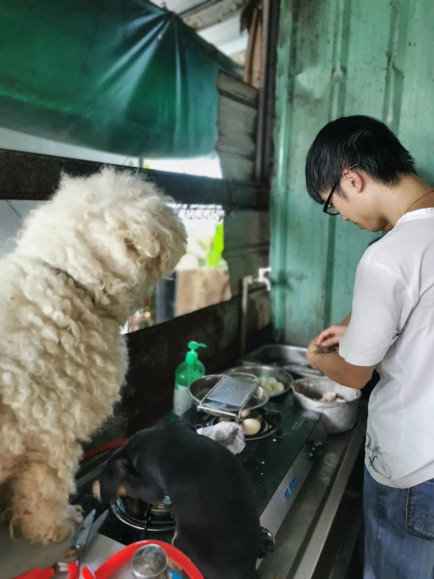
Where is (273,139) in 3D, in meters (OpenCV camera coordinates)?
(0.34, -0.91, 2.25)

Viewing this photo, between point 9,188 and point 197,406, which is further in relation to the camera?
point 197,406

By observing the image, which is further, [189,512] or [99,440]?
[99,440]

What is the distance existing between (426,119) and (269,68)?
3.04 ft

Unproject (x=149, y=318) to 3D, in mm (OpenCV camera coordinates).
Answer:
(-335, 142, 1841)

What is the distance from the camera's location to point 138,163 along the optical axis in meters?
1.55

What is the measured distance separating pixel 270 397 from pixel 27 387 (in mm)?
1082

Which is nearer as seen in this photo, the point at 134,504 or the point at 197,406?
the point at 134,504

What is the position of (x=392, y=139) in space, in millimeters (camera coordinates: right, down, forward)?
(454, -389, 967)

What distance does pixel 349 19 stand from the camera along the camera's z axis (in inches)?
76.4

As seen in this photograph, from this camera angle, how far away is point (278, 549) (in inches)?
40.2

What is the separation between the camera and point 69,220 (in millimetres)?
864

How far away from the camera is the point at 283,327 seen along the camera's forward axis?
7.85 ft

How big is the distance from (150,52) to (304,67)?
3.19 feet

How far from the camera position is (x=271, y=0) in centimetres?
207

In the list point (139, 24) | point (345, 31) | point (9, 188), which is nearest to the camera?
point (9, 188)

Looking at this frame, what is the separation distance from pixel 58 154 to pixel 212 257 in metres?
1.24

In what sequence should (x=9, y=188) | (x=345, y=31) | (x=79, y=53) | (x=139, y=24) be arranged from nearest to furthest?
(x=9, y=188)
(x=79, y=53)
(x=139, y=24)
(x=345, y=31)

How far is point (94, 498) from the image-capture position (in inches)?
43.6

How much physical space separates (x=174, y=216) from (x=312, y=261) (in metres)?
1.39

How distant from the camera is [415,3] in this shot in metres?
1.77

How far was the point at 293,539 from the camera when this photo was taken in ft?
3.46

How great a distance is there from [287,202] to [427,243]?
1.47 metres
